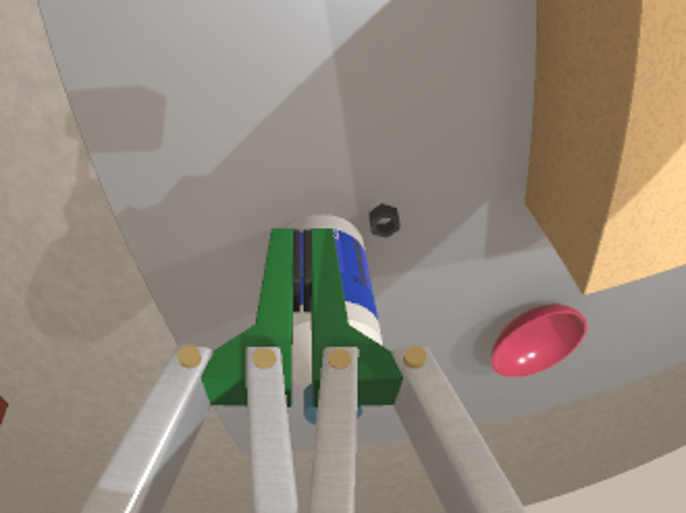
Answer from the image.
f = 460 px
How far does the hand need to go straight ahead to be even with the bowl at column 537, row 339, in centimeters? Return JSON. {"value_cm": 13.7}
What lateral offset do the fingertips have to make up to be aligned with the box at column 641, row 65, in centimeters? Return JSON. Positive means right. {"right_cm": 14.0}
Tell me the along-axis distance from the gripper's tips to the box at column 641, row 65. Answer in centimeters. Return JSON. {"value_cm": 6.1}
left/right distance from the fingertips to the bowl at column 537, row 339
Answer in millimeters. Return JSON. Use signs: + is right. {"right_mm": 223}
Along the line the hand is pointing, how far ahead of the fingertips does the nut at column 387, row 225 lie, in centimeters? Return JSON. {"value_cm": 14.2}
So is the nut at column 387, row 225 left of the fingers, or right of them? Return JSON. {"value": "right"}
